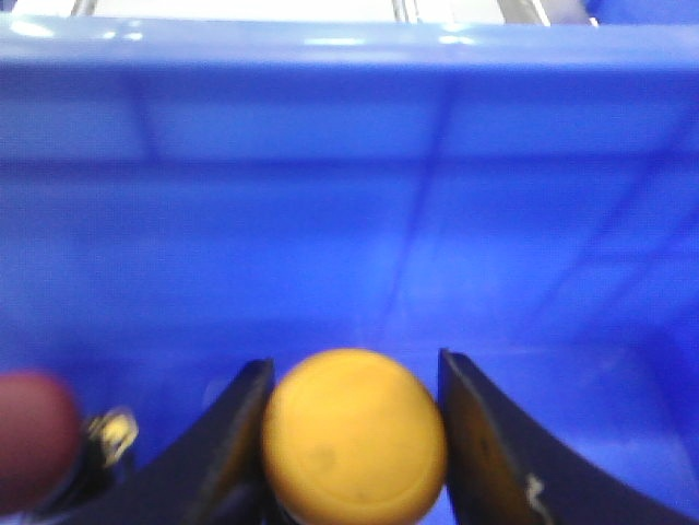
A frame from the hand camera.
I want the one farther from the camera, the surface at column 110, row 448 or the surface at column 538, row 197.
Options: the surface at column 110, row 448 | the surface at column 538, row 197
the surface at column 110, row 448
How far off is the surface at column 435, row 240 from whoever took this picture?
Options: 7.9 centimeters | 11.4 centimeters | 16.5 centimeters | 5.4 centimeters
16.5 centimeters
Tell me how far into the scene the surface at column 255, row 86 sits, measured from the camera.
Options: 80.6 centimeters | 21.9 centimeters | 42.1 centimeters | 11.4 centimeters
11.4 centimeters
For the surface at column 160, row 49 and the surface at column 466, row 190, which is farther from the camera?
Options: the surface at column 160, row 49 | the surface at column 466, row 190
the surface at column 466, row 190
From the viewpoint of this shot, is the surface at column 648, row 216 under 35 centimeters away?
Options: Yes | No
Yes
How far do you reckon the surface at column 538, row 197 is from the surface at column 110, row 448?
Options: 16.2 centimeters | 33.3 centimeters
16.2 centimeters
